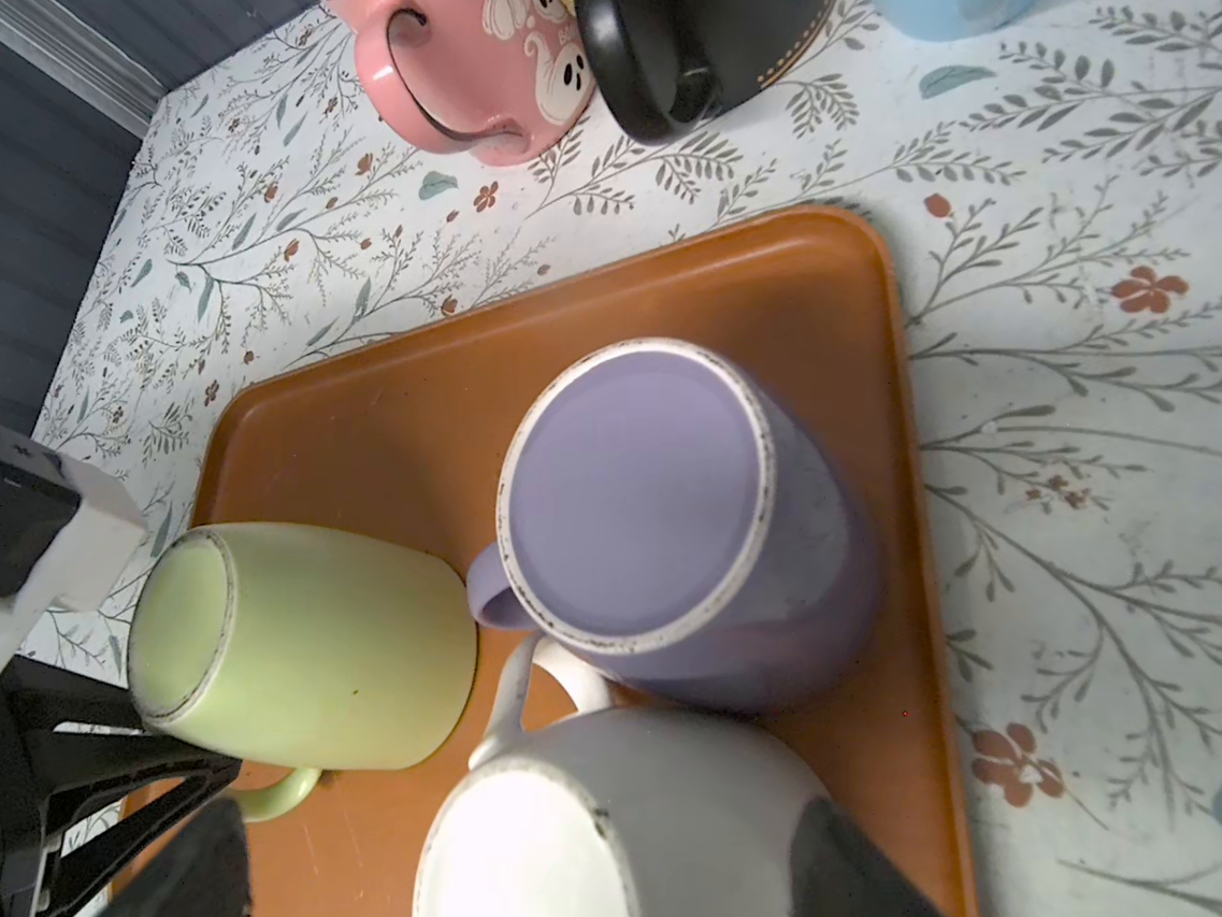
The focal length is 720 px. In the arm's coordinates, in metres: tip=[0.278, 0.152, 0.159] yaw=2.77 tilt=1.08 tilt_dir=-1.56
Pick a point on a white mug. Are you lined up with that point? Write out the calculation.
White mug: pixel (698, 802)
Where the gripper would land, going straight down: (695, 836)
Offset right in the image ≈ -0.002 m
Offset up in the image ≈ 0.006 m
Image right, in the arm's axes = (cos(yaw), sin(yaw)) = (cos(2.77), sin(2.77)) = (-0.932, 0.363)
Image up, in the arm's axes = (-sin(yaw), cos(yaw)) = (-0.363, -0.932)
Move = offset right × image right + offset up × image up = -0.002 × (-0.932, 0.363) + 0.006 × (-0.363, -0.932) = (0.000, -0.006) m
Goal = tip + move = (0.278, 0.152) + (0.000, -0.006) = (0.278, 0.146) m
Distance to move = √(0.000² + (-0.006)²) = 0.006 m
Lined up (within 0.02 m)? 0.006 < 0.02, so yes
